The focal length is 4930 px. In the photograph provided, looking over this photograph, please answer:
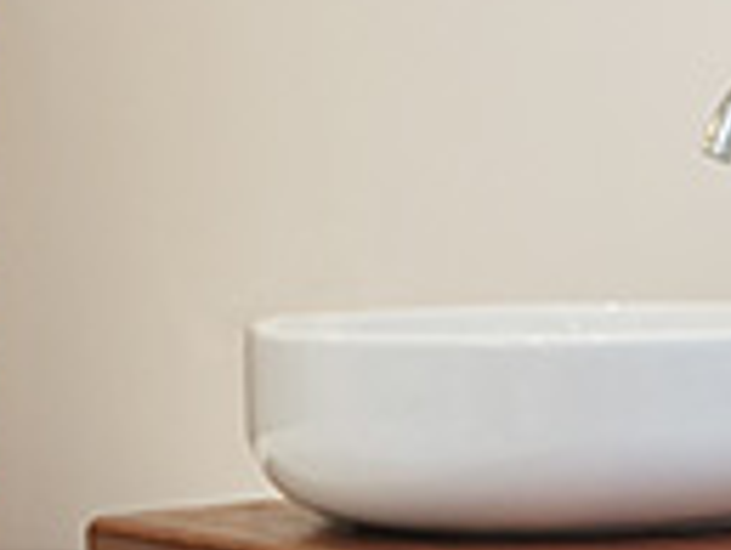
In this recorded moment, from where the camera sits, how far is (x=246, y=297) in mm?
3127

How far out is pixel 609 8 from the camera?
8.86 ft

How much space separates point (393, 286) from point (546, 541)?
71 cm

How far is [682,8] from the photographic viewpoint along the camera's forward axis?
2.63 meters

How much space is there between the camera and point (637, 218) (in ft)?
8.77

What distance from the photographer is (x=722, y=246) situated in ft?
8.58

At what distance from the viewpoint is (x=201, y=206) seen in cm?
318

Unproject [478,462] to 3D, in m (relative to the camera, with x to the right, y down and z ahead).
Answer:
(0.05, 0.08, 2.18)

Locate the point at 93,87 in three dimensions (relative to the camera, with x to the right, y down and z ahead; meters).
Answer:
(-0.18, -0.12, 3.34)

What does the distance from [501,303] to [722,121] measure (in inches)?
22.4

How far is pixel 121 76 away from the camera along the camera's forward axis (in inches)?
130

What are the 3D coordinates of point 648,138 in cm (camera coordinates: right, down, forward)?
(15, -7, 267)

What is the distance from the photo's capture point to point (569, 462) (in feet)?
7.14

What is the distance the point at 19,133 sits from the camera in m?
3.46

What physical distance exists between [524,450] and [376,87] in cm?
79
